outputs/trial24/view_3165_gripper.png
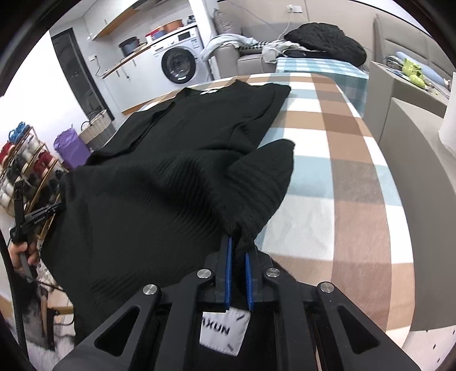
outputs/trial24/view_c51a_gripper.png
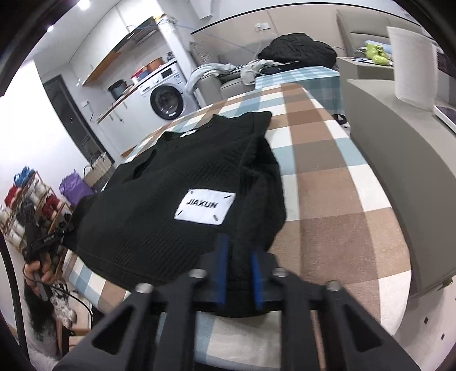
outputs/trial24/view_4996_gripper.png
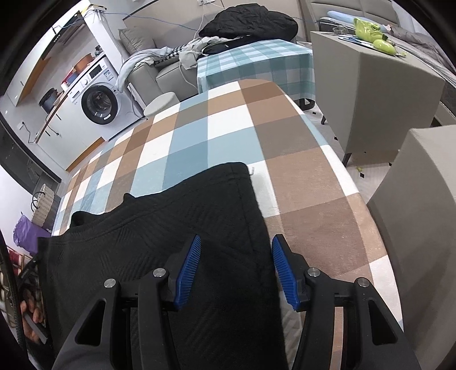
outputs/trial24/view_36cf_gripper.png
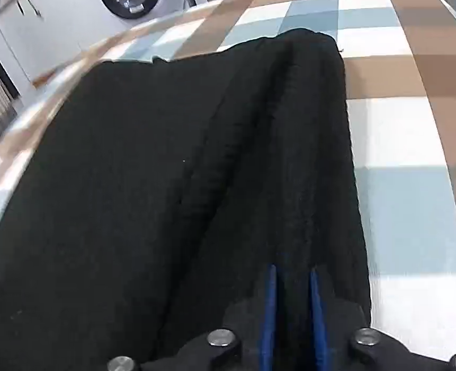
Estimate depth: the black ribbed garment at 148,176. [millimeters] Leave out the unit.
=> 205
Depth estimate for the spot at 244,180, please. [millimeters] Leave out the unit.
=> 182
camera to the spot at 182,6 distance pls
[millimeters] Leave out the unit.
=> 1772
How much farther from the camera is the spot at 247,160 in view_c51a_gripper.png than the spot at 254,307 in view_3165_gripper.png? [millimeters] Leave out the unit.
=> 126
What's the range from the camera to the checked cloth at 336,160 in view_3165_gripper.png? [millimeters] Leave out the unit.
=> 193
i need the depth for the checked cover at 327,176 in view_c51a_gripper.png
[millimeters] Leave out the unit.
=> 178
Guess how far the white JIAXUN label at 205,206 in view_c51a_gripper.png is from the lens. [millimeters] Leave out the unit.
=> 190
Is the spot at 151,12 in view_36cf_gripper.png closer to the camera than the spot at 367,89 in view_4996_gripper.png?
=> Nope
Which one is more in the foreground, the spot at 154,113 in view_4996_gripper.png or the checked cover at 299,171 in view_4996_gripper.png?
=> checked cover at 299,171 in view_4996_gripper.png
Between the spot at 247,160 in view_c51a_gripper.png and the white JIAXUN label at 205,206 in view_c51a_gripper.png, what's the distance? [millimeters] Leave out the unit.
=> 68
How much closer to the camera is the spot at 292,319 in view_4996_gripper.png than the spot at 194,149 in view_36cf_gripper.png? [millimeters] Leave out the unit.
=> 98
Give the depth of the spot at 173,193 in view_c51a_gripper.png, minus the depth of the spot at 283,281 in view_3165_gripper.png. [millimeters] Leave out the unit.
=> 151
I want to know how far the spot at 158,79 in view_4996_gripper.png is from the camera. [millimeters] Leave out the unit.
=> 1097
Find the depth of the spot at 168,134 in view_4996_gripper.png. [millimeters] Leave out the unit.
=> 279
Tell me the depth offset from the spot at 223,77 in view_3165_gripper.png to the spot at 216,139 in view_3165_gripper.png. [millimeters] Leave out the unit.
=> -1246
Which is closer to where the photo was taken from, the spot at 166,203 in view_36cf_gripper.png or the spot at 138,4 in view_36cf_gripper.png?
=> spot at 166,203 in view_36cf_gripper.png
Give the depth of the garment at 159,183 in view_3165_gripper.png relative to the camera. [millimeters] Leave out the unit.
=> 186
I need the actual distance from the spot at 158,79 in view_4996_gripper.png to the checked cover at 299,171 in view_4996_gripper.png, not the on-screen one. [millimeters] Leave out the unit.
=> 1489
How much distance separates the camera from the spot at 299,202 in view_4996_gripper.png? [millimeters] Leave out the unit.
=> 153
